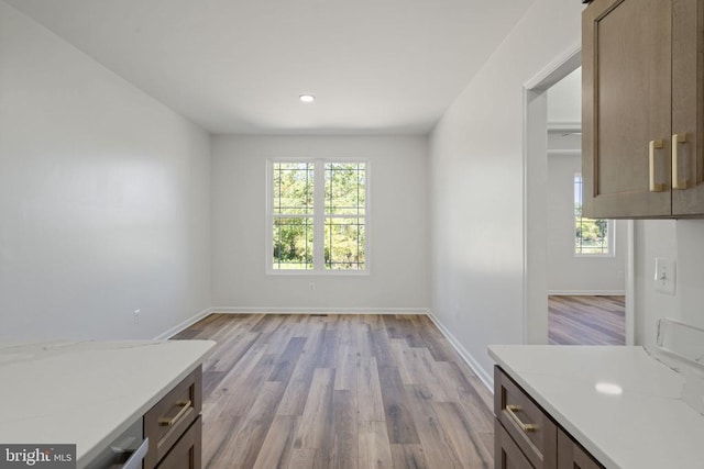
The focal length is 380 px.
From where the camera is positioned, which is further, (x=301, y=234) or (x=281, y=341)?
(x=301, y=234)

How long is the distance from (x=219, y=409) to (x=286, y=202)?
3.57 m

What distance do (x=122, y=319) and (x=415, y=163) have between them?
4.15 m

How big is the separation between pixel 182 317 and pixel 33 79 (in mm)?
3009

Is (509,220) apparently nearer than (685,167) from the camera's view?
No

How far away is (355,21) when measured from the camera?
2488mm

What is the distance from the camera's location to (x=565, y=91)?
3.96 metres

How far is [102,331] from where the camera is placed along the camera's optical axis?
125 inches

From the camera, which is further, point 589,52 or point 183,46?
point 183,46

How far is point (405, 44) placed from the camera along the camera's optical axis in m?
2.79

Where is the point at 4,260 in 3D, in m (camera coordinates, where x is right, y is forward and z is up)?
(-2.11, 2.29, -0.16)

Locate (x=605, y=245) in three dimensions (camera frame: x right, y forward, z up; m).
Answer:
(4.73, 7.02, -0.21)

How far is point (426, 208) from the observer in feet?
18.3

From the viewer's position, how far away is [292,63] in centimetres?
312

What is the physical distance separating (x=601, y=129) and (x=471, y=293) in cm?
252

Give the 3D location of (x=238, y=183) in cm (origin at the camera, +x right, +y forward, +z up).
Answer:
(-169, 560, 75)

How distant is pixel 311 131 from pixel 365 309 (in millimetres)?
2713

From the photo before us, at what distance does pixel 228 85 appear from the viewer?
11.9 feet

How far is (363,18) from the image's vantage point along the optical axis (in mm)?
2445

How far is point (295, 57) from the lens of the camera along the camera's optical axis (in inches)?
119

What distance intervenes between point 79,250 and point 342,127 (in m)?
3.40

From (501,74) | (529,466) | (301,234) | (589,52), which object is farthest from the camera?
(301,234)

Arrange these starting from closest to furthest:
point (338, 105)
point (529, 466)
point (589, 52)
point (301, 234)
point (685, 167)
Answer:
1. point (685, 167)
2. point (529, 466)
3. point (589, 52)
4. point (338, 105)
5. point (301, 234)
